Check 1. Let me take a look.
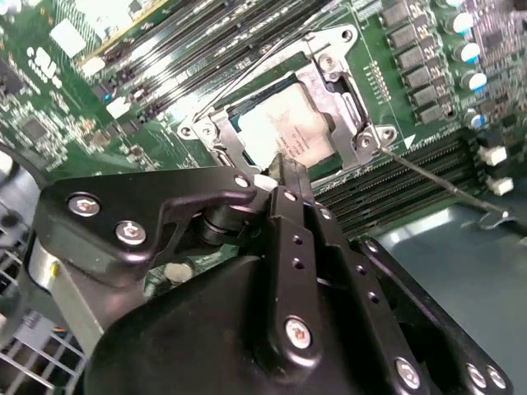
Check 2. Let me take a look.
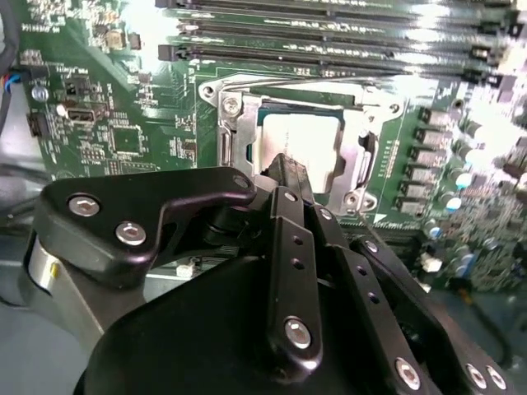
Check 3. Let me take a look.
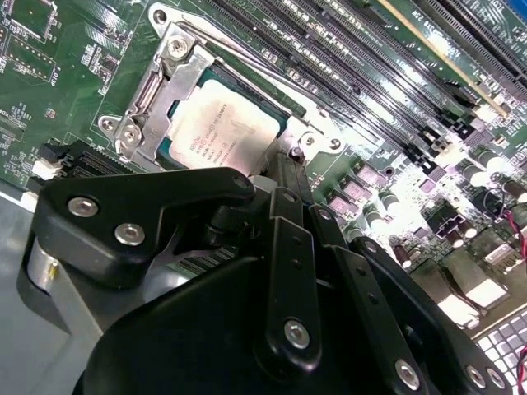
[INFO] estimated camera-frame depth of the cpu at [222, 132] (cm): 14.9
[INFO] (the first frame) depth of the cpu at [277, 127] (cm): 16.9
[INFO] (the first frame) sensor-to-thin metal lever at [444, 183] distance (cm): 13.8
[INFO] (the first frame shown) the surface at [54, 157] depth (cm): 19.2
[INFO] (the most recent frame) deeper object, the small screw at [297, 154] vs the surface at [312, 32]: small screw at [297, 154]
